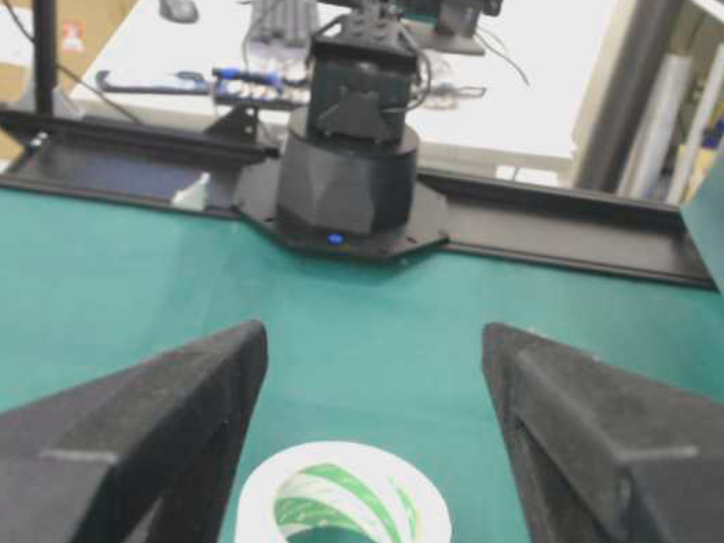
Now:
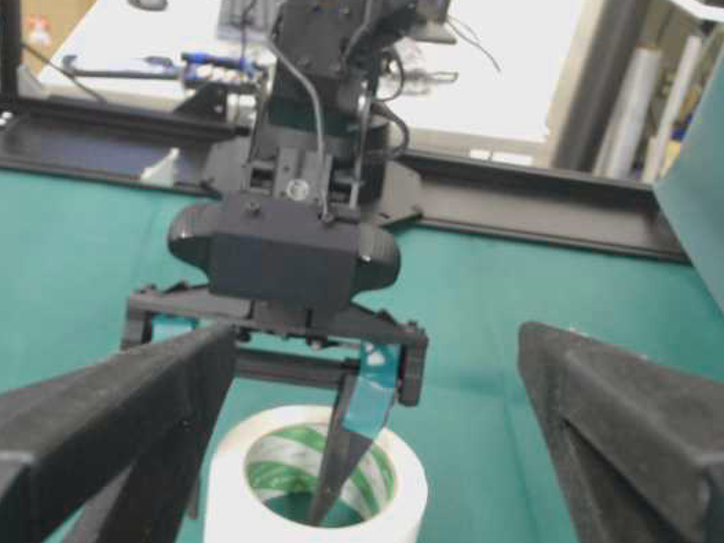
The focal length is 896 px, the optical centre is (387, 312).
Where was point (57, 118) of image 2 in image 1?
[91, 140]
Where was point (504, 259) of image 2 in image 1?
[529, 283]
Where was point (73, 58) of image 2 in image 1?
[106, 74]
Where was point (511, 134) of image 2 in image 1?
[538, 150]
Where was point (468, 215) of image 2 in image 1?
[494, 238]
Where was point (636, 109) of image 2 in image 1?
[665, 116]
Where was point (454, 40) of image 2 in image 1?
[483, 52]
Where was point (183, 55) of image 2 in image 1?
[214, 70]
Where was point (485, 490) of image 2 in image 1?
[506, 523]
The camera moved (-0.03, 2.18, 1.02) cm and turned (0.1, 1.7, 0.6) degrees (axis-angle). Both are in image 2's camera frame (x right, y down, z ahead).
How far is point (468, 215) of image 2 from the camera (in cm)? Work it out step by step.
Same point in image 1: (494, 238)
Lens distortion: small
Without the rotation = (494, 238) rotated by (-0.1, -1.7, -0.6) degrees = (466, 239)
Disparity in y = 239 − 215 = 24 px
Pixels from centre = 239 − 312 = -73 px
Depth = (focal length × move down − pixels from centre × move ahead) / disparity = (896 × 2.18 − (-73) × 1.02) / 24 = (1953.28 − (-74.46)) / 24 = 2027.74 / 24 = 84.5 cm
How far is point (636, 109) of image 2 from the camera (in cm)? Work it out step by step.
Same point in image 1: (665, 116)
Lens distortion: small
Without the rotation = (665, 116) rotated by (-0.1, -1.7, -0.6) degrees = (634, 117)
Disparity in y = 117 − 109 = 8 px, too small to triangulate
Depth ≈ 311.9 cm
